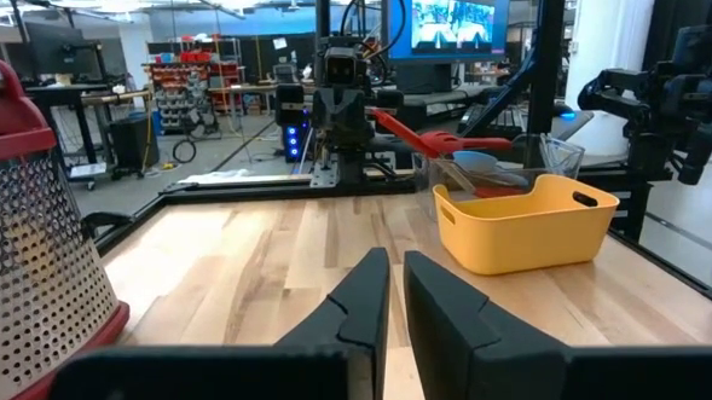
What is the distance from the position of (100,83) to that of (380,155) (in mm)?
3435

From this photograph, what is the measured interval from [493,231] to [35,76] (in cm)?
379.2

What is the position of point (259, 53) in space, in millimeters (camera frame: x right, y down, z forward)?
(-1082, -1635, 4356)

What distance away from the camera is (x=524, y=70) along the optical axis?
724 mm

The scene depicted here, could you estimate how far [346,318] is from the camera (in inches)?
2.63

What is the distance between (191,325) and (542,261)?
410 millimetres

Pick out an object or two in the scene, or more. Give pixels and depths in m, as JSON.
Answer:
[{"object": "yellow bin", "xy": [520, 229], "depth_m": 0.449}]

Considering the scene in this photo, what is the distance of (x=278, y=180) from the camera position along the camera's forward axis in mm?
818

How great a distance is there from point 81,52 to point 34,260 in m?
3.805

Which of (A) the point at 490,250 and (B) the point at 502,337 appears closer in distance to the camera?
(B) the point at 502,337

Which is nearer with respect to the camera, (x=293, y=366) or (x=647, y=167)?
(x=293, y=366)

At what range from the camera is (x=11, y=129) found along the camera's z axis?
0.314 meters

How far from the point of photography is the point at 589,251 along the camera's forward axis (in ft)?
1.589

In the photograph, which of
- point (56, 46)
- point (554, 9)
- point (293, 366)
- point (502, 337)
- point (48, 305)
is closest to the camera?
point (293, 366)

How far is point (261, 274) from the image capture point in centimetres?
50.0

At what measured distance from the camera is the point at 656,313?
396 millimetres

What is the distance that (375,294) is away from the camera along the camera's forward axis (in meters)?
0.077

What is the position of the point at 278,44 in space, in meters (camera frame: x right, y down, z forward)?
(-0.863, -1.738, 4.341)
